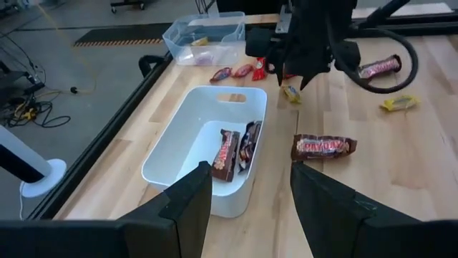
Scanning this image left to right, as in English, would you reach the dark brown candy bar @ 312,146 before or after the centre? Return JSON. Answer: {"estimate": "after"}
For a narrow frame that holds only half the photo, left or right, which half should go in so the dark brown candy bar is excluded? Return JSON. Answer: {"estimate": "left"}
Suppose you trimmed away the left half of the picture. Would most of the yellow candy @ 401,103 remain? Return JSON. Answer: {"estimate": "yes"}
